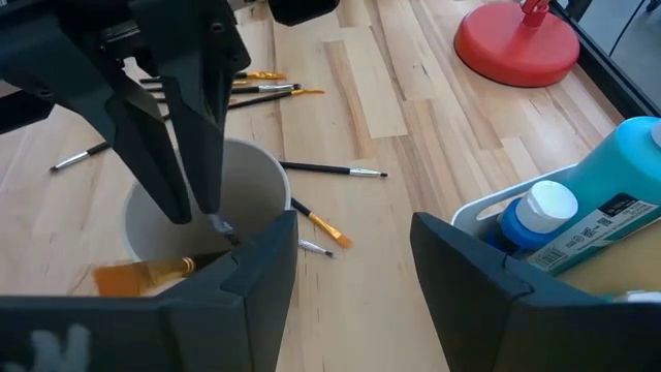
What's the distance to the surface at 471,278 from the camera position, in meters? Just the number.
0.070
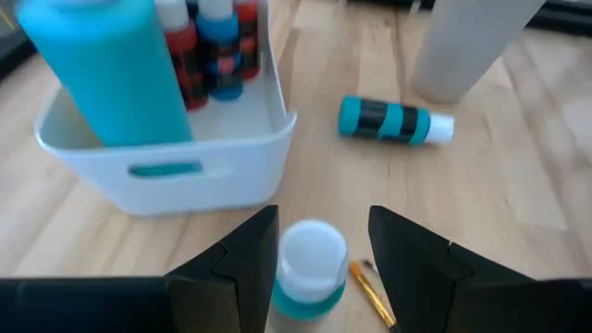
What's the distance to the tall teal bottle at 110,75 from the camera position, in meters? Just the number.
0.130
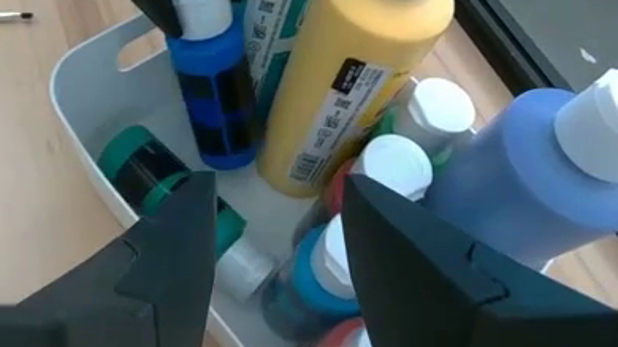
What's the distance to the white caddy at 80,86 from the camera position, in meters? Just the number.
0.218
